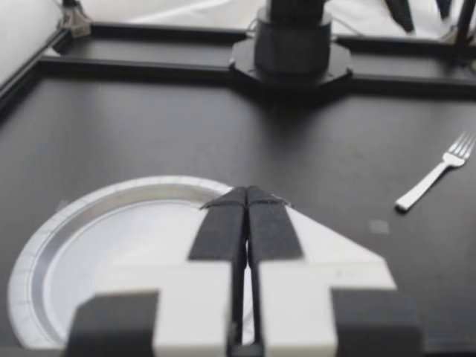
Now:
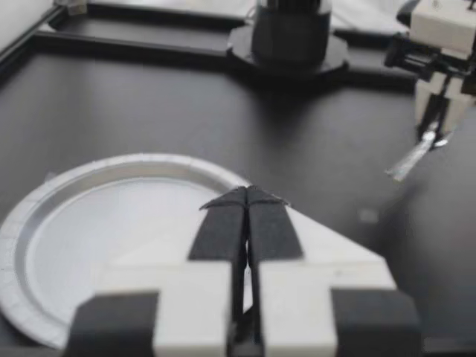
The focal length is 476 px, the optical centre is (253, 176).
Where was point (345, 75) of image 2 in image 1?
[349, 83]
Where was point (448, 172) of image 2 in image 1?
[457, 177]
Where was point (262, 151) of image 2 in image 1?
[269, 166]
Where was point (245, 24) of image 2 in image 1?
[246, 37]
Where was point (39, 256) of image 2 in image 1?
[55, 287]
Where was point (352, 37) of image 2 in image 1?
[357, 44]
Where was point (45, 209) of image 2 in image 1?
[59, 239]
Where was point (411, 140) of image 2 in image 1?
[418, 145]
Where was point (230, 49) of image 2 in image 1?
[233, 64]
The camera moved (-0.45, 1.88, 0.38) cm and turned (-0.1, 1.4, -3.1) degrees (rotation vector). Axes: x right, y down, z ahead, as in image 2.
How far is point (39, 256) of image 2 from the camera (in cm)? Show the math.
In image 1: (55, 287)
Lens distortion: small
With the camera's turn undone = (55, 287) rotated by (0.1, -1.4, 3.1) degrees = (36, 276)
Parallax in y = 276 - 256 = 20 px
Pixels from centre = 276 - 176 = 100 px
Depth = (focal length * move down - pixels from centre * move ahead) / parallax = (476 * 1.88 - 100 * 0.38) / 20 = (894.88 - 38) / 20 = 856.88 / 20 = 42.8 cm
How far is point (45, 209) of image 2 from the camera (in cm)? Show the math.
In image 1: (59, 239)
Lens distortion: small
With the camera's turn undone = (59, 239) rotated by (0.1, -1.4, 3.1) degrees = (42, 228)
Parallax in y = 228 - 209 = 19 px
Pixels from centre = 228 - 176 = 52 px
Depth = (focal length * move down - pixels from centre * move ahead) / parallax = (476 * 1.88 - 52 * 0.38) / 19 = (894.88 - 19.76) / 19 = 875.12 / 19 = 46.1 cm
